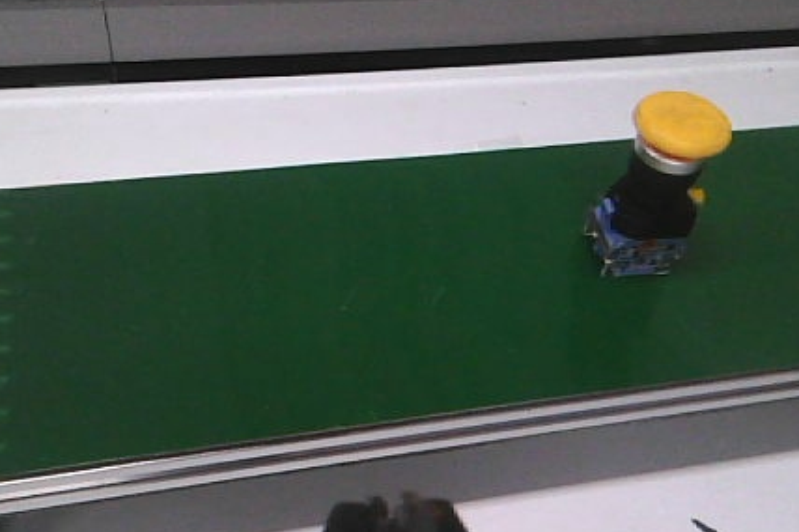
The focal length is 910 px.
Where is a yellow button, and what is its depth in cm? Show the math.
Position in the image: (680, 124)
Edges: (637, 126), (730, 126)
Apparent span = 730 - 637 = 93 px
Real span ≈ 3.5 cm
Depth = focal length × real span / apparent span = 910 × 3.5 / 93 = 34.2 cm
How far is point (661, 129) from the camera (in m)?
0.35
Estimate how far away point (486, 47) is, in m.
0.61
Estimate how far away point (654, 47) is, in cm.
63.8
